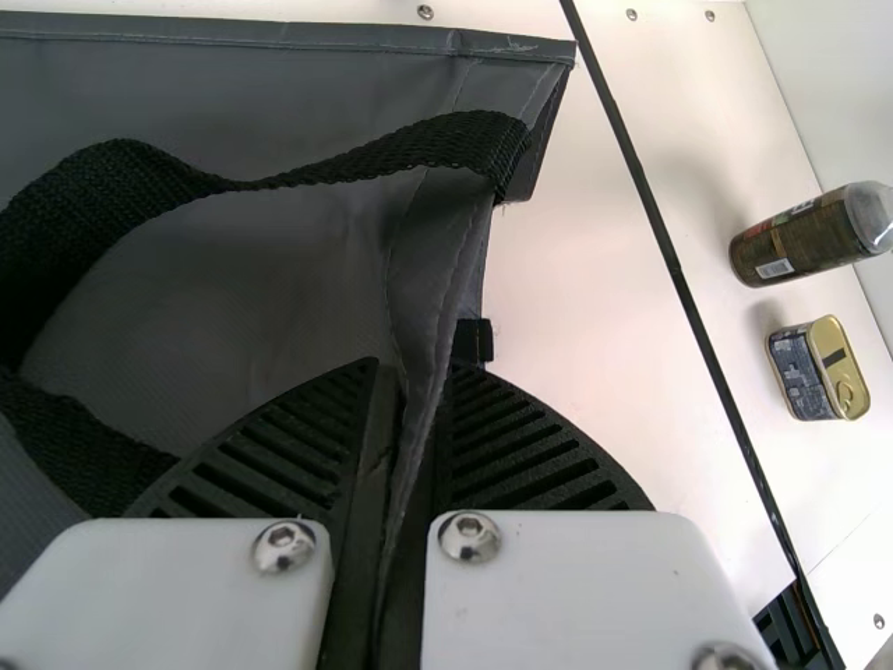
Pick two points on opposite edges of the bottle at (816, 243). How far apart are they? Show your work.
Real size ≈ 6.6 cm
Opposite edges: (804, 202), (825, 270)
Size in the image = sqrt((825 - 804)^2 + (270 - 202)^2) = 71 px
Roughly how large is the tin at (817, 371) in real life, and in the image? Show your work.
Real size ≈ 9.5 cm
Opposite edges: (799, 325), (835, 417)
Size in the image = sqrt((835 - 799)^2 + (417 - 325)^2) = 99 px
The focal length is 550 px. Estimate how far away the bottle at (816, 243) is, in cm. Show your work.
Distance from the camera = focal length * real size / size in the image = 550 * 6.6 / 71 = 51.1 cm
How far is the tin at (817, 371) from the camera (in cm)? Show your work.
Distance from the camera = focal length * real size / size in the image = 550 * 9.5 / 99 = 52.8 cm
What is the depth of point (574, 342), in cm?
45.3
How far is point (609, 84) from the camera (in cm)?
54.4
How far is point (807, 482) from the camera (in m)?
0.547
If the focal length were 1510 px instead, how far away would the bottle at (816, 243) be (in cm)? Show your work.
Distance from the camera = focal length * real size / size in the image = 1510 * 6.6 / 71 = 140.4 cm
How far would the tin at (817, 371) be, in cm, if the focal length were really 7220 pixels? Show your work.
Distance from the camera = focal length * real size / size in the image = 7220 * 9.5 / 99 = 692.8 cm
